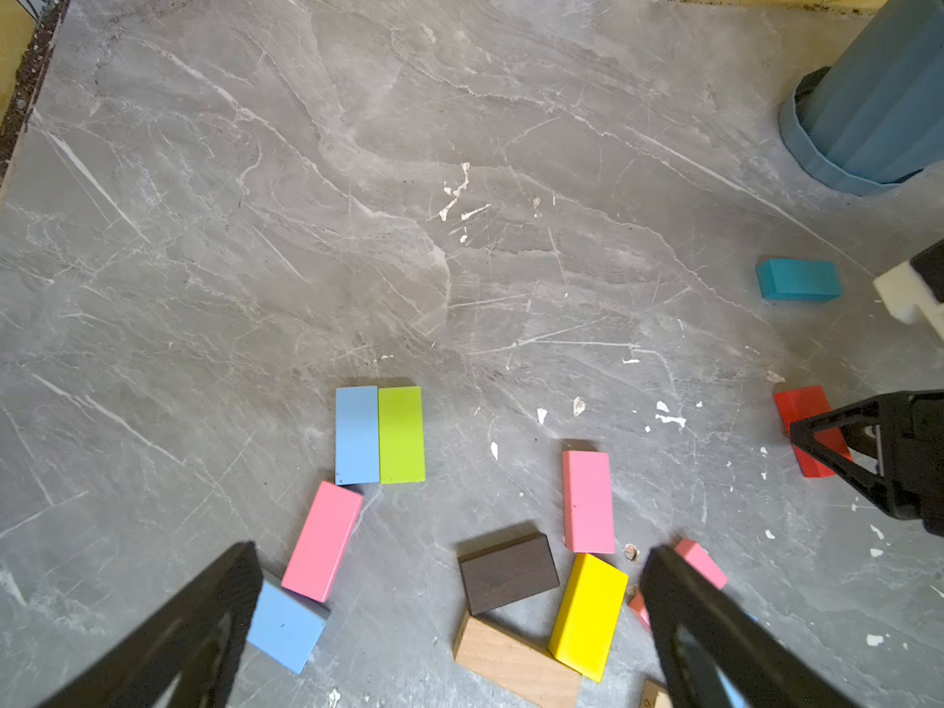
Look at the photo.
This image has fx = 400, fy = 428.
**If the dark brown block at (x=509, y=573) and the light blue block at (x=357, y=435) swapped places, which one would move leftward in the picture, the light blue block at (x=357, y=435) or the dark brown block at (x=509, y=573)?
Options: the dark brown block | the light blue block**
the dark brown block

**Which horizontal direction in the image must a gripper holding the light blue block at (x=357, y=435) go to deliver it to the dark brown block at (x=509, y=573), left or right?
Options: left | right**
right

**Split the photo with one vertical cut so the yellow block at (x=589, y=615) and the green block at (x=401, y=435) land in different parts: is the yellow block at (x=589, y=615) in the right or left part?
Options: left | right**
right

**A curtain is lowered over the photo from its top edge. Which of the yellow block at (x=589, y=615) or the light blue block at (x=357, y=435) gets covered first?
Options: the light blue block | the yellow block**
the light blue block

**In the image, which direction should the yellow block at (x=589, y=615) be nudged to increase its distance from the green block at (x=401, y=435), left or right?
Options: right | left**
right

